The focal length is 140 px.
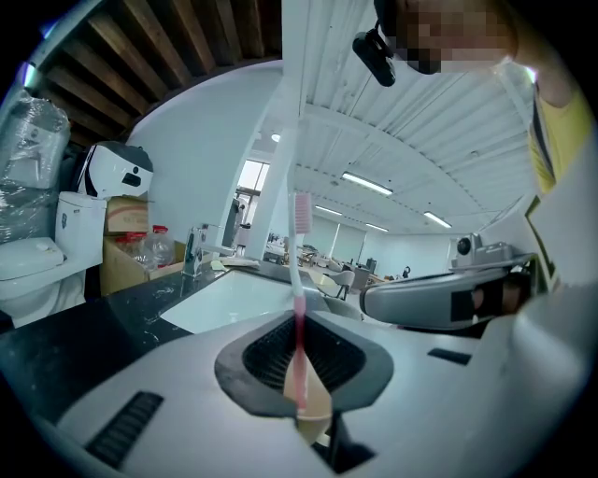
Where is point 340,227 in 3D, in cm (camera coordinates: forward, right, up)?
(475.1, 147.8, 42.4)

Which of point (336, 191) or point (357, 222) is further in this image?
point (357, 222)

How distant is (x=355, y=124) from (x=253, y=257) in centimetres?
235.5

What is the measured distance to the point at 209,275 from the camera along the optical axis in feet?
1.414

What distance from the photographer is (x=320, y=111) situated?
154.1cm

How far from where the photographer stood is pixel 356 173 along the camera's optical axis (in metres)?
3.007

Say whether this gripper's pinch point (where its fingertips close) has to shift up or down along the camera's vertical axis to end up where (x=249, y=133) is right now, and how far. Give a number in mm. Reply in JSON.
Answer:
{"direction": "up", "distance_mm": 916}

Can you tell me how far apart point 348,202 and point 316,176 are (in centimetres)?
143.6

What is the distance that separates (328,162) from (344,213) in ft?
5.991

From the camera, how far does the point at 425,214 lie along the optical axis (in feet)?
9.375

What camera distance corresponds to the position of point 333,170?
3217mm

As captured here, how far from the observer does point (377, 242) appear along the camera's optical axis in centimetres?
505.8

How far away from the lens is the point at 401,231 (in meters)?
4.344

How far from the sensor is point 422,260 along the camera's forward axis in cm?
393.3

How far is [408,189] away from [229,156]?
3.644 metres

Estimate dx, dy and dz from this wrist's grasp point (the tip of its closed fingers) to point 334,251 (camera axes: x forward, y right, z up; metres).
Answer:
(4.655, 1.272, -0.365)

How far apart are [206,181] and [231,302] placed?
101.1cm

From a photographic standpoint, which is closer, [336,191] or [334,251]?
[336,191]

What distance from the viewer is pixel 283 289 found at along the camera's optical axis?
1.842ft

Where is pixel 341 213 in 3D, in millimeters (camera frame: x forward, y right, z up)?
(4333, 1387, 837)

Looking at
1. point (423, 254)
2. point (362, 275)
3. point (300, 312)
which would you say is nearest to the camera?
point (300, 312)

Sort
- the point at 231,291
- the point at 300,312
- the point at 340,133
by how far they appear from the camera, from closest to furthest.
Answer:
the point at 300,312
the point at 231,291
the point at 340,133

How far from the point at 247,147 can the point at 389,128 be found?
1991mm

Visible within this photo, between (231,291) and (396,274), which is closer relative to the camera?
(231,291)

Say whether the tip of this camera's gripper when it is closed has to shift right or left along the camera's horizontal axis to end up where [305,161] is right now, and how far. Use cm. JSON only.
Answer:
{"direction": "right", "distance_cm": 16.8}

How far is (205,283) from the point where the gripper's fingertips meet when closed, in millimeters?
402

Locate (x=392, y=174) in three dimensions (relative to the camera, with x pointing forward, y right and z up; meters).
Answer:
(2.483, 1.998, 1.382)
